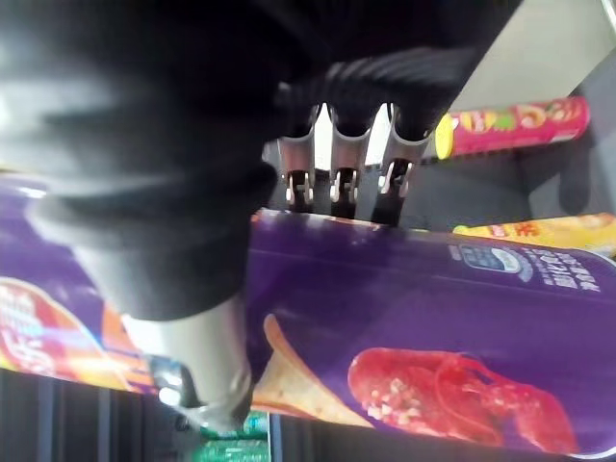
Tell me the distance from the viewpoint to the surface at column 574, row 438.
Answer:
It's 0.083 metres away.
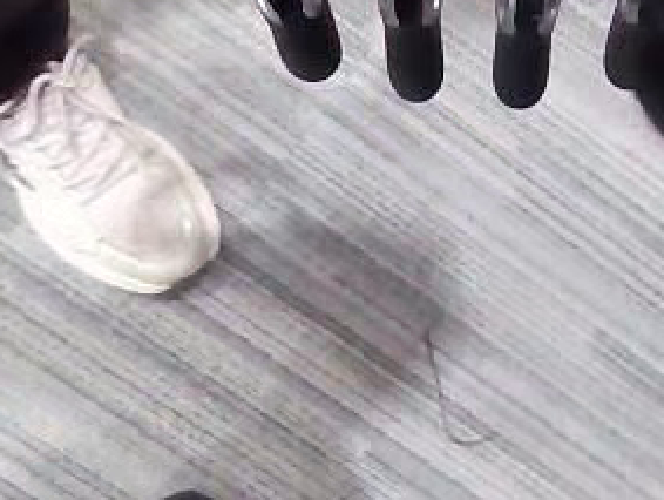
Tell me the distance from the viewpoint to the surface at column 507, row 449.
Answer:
It's 0.562 metres away.
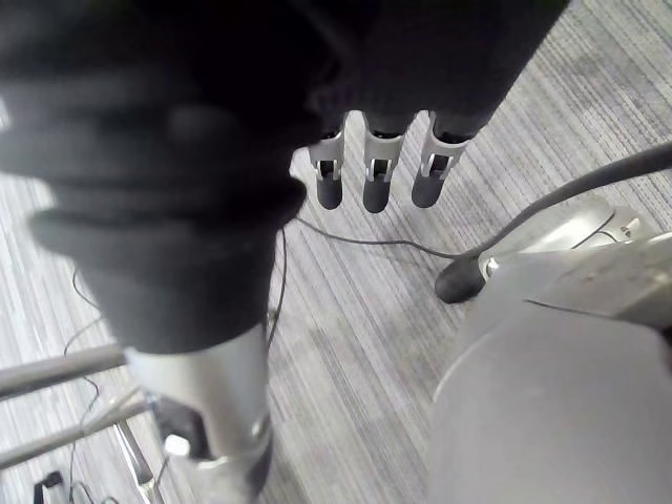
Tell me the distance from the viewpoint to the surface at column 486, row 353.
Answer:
It's 0.144 metres away.
